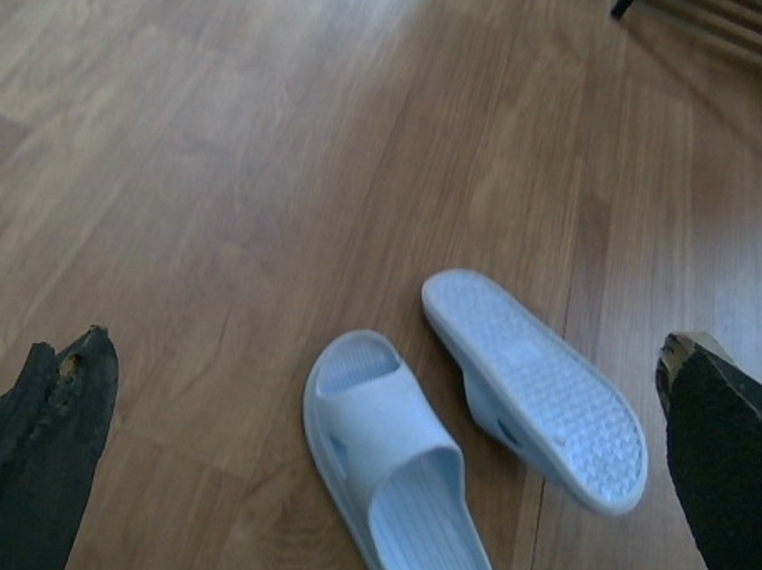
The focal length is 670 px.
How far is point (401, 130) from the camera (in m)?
0.73
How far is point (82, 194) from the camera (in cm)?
60.0
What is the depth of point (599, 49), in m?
0.92
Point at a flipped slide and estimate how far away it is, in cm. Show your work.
Pixel: (534, 387)
Edges: (422, 298), (644, 488)
Apparent size = sqrt((644 - 422)^2 + (488 - 298)^2) = 292 px
Actual size: about 21.9 cm
Depth = focal length * actual size / apparent size = 670 * 21.9 / 292 = 50.2 cm
